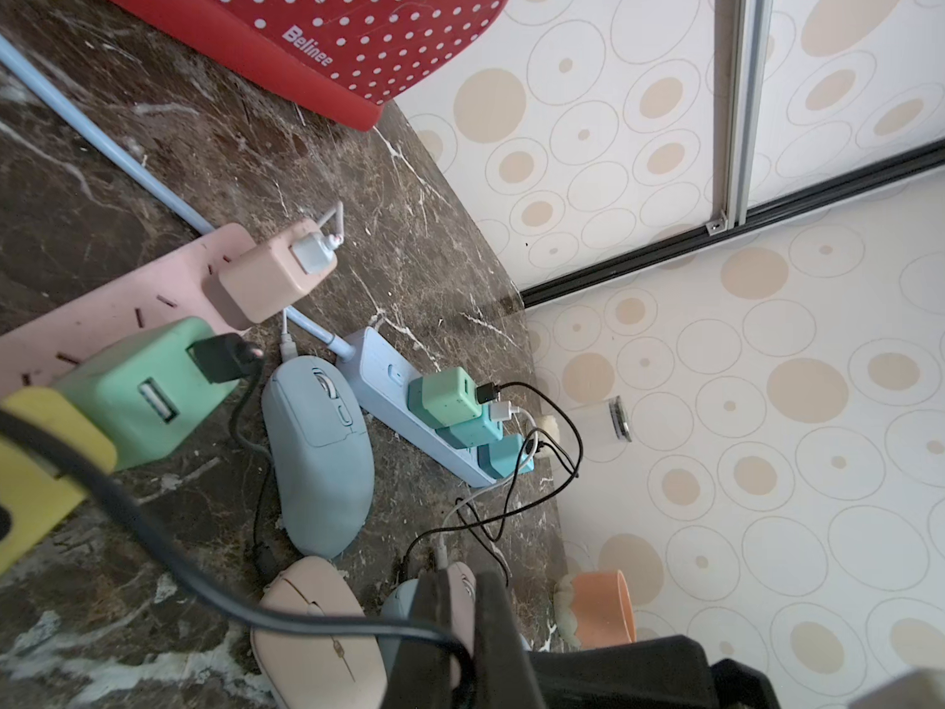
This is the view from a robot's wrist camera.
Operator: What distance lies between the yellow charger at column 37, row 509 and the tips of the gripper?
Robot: 9.0 centimetres
